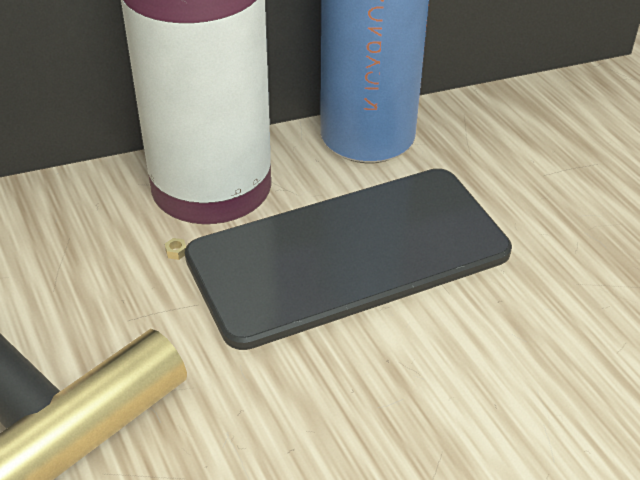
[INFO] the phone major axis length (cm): 15
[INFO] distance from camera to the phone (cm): 45
